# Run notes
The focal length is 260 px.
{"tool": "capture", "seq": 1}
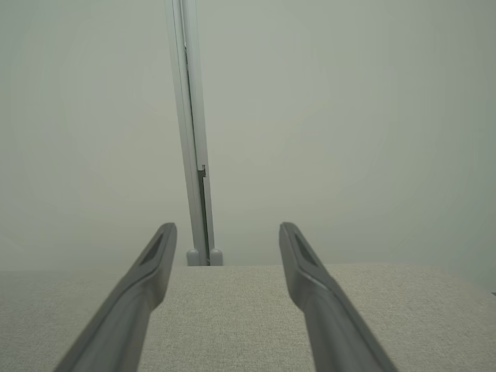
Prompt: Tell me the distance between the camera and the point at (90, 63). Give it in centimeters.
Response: 63 cm

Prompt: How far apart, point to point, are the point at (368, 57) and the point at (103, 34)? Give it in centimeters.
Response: 64 cm

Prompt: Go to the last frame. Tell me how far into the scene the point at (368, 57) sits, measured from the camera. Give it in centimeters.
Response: 64 cm

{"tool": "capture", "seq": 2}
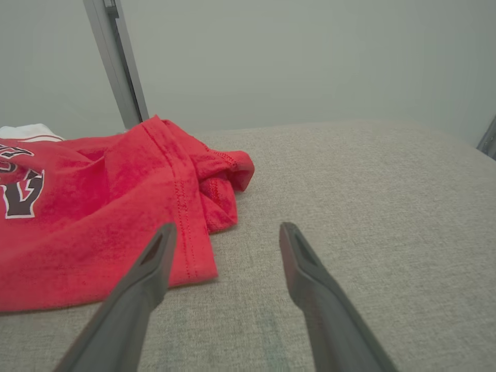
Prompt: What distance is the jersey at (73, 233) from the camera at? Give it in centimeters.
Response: 14 cm

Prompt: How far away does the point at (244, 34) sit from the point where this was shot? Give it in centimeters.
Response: 53 cm

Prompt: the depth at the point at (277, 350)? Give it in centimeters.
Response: 12 cm

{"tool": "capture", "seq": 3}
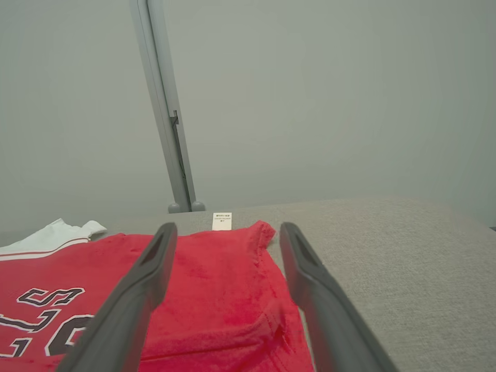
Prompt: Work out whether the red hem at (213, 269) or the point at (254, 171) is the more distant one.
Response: the point at (254, 171)

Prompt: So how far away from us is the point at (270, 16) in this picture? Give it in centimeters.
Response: 59 cm

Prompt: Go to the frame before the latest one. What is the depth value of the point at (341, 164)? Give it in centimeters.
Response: 26 cm

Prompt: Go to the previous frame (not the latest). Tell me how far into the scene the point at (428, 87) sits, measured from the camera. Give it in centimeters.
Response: 65 cm

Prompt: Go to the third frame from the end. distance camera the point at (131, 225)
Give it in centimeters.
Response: 73 cm

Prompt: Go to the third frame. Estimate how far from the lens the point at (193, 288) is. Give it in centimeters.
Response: 23 cm

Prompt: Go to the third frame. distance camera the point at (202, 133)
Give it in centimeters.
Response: 67 cm

